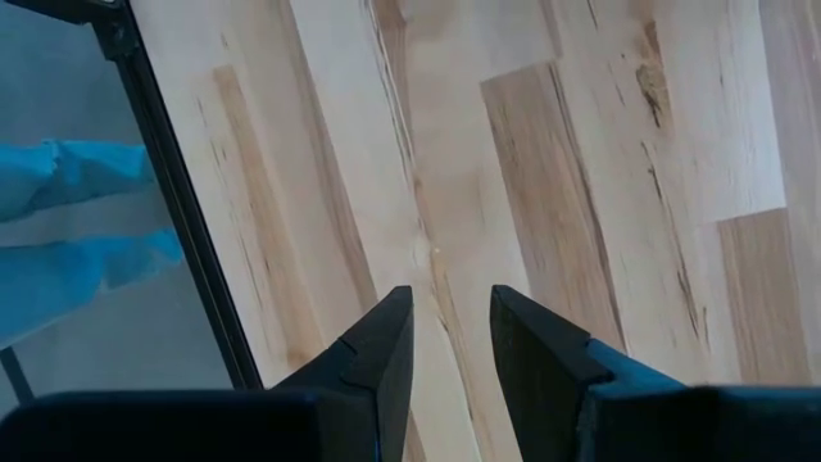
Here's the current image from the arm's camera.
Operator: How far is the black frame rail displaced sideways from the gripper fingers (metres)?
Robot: left: 0.188 meters
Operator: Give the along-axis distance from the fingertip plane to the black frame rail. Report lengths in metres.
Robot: 0.170 meters
